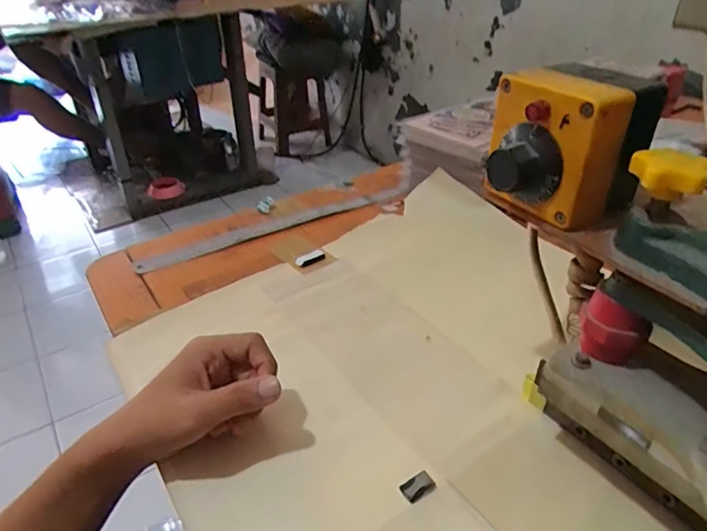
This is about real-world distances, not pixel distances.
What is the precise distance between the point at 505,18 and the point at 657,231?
2421mm

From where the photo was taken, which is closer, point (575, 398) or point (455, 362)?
point (575, 398)

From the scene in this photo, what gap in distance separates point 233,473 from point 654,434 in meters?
0.28

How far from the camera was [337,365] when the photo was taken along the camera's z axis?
454 millimetres

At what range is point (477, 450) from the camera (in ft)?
1.26

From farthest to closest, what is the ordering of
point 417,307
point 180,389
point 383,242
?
point 383,242 → point 417,307 → point 180,389

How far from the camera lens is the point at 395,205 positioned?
72.6 centimetres

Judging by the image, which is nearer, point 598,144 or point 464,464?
point 598,144

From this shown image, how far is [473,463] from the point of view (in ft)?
1.22

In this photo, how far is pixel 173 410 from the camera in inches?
13.68

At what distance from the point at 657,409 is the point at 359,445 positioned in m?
0.20

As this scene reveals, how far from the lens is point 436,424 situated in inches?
15.73

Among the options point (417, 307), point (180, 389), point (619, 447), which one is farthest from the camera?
point (417, 307)

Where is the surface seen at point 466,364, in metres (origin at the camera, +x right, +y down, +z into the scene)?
(0.102, 0.089, 0.458)

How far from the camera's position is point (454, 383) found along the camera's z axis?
0.44 metres

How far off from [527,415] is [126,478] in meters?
0.31

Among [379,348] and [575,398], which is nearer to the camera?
[575,398]

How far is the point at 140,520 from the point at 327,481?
1003 mm

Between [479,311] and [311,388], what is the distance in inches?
7.66

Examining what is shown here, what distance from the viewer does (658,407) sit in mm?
294

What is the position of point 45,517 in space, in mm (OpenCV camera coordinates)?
(-210, 172, 348)

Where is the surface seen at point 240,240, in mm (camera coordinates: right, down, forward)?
(-144, -32, 651)

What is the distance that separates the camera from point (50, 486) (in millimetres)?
344
